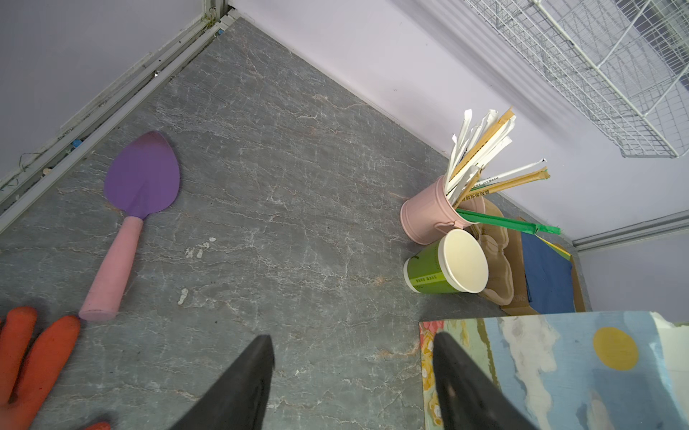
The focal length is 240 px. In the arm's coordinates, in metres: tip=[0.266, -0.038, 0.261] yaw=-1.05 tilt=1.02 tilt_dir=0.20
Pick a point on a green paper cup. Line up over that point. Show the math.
Green paper cup: at (429, 271)
Spot straight below the gripper: (251, 349)
Offset right in the picture ≈ 0.230 m
Offset up in the picture ≈ 0.095 m
Picture right, in the arm's axes = (cos(yaw), sin(yaw)) = (cos(-1.05), sin(-1.05)) = (0.498, -0.867)
Picture up, in the arm's axes = (-sin(yaw), cos(yaw)) = (0.867, 0.498)
Move = offset right × picture right + offset up × picture up = 0.230 × (0.498, -0.867) + 0.095 × (0.867, 0.498) = (0.197, -0.152) m
Target = tip + move = (0.266, -0.038) + (0.197, -0.152) = (0.463, -0.190) m
Distance to move = √(0.197² + (-0.152)²) = 0.249 m
Lined up before the move (within 0.02 m)? 0.249 ≥ 0.02, so no
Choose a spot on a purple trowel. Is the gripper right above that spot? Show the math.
Purple trowel: at (142, 178)
Spot straight below the gripper: (251, 349)
Offset right in the picture ≈ -0.159 m
Offset up in the picture ≈ 0.177 m
Picture right, in the arm's axes = (cos(yaw), sin(yaw)) = (cos(-1.05), sin(-1.05)) = (0.498, -0.867)
Picture up, in the arm's axes = (-sin(yaw), cos(yaw)) = (0.867, 0.498)
Move = offset right × picture right + offset up × picture up = -0.159 × (0.498, -0.867) + 0.177 × (0.867, 0.498) = (0.074, 0.226) m
Target = tip + move = (0.266, -0.038) + (0.074, 0.226) = (0.340, 0.188) m
Distance to move = √(0.074² + 0.226²) = 0.238 m
Lined up (within 0.02 m)? 0.238 ≥ 0.02, so no
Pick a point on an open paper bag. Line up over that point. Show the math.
Open paper bag: at (559, 372)
Spot straight below the gripper: (251, 349)
Offset right in the picture ≈ 0.255 m
Offset up in the picture ≈ -0.020 m
Picture right, in the arm's axes = (cos(yaw), sin(yaw)) = (cos(-1.05), sin(-1.05)) = (0.498, -0.867)
Picture up, in the arm's axes = (-sin(yaw), cos(yaw)) = (0.867, 0.498)
Move = offset right × picture right + offset up × picture up = 0.255 × (0.498, -0.867) + (-0.020) × (0.867, 0.498) = (0.110, -0.231) m
Target = tip + move = (0.266, -0.038) + (0.110, -0.231) = (0.376, -0.269) m
Distance to move = √(0.110² + (-0.231)²) = 0.256 m
Lined up before the move (within 0.02 m)? 0.256 ≥ 0.02, so no
